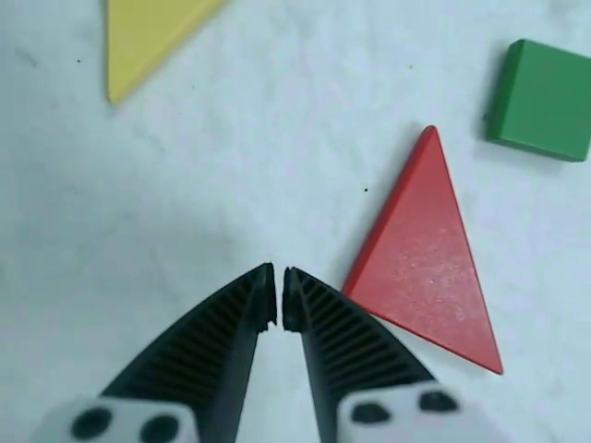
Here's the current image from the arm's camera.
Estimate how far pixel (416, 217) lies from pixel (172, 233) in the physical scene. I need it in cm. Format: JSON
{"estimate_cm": 8.3}
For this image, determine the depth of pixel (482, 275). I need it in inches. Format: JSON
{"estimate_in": 5.9}
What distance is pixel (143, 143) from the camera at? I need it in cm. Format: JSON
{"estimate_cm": 14.0}
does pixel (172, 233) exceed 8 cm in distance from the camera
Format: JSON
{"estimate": true}
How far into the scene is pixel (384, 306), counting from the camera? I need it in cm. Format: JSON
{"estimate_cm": 14.1}
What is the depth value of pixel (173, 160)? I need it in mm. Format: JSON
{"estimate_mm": 141}
